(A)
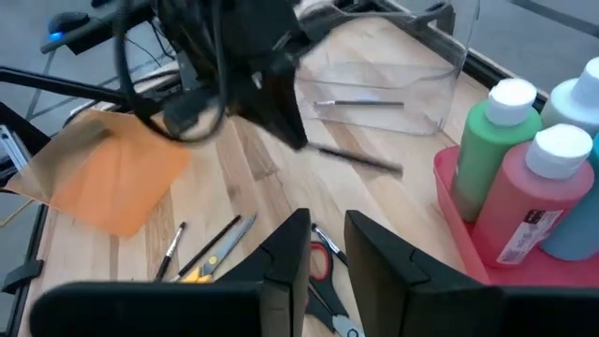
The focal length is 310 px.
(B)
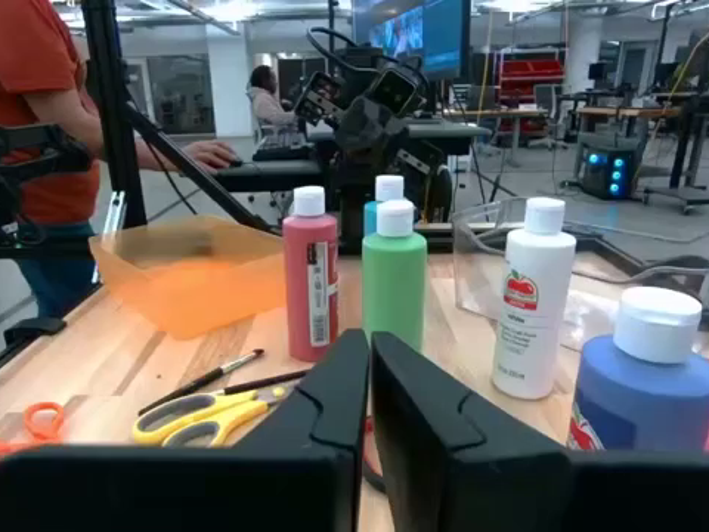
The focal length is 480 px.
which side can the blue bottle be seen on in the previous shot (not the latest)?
right
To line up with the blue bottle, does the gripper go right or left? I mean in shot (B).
right
